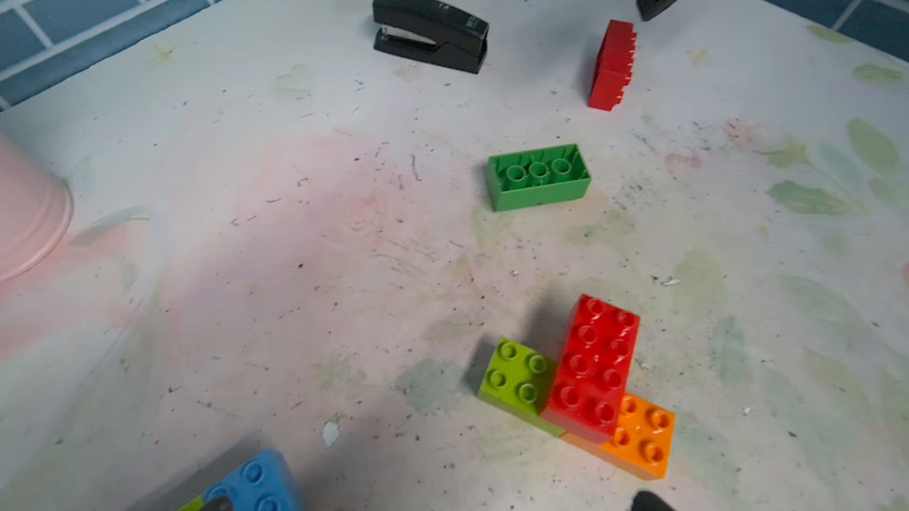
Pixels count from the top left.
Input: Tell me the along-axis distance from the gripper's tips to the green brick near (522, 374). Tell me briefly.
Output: Around 10.5 centimetres to go.
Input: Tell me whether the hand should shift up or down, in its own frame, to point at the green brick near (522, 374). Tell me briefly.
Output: Go down.
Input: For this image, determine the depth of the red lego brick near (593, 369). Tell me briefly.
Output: I'd estimate 19.6 centimetres.
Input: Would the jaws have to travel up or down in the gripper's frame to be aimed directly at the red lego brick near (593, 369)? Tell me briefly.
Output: It's down in the gripper's frame.
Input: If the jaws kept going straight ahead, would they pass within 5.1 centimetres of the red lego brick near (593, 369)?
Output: no
